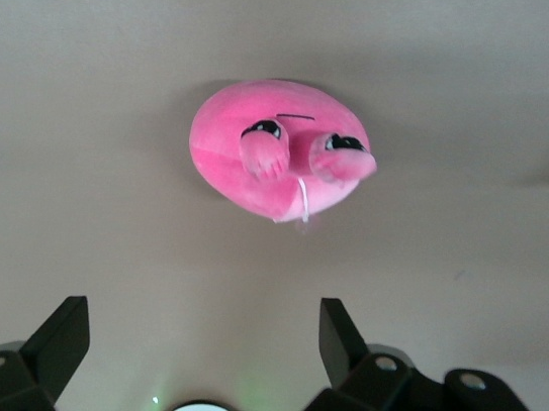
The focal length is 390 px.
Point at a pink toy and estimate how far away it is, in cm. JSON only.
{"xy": [276, 143], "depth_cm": 30.3}
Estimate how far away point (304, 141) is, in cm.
34.9
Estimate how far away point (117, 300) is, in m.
0.585
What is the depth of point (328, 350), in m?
0.134
